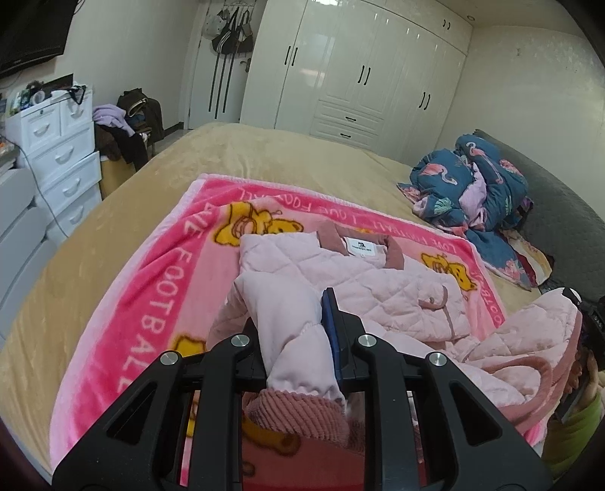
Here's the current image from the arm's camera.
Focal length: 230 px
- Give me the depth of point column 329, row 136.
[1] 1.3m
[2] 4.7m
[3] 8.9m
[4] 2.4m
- 4
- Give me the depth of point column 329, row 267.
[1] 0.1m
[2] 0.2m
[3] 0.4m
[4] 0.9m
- 3
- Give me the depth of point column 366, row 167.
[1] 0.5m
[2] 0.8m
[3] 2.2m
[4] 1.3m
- 4
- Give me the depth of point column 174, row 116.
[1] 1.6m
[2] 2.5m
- 2
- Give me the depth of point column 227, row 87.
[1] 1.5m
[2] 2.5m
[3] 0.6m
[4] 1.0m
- 2
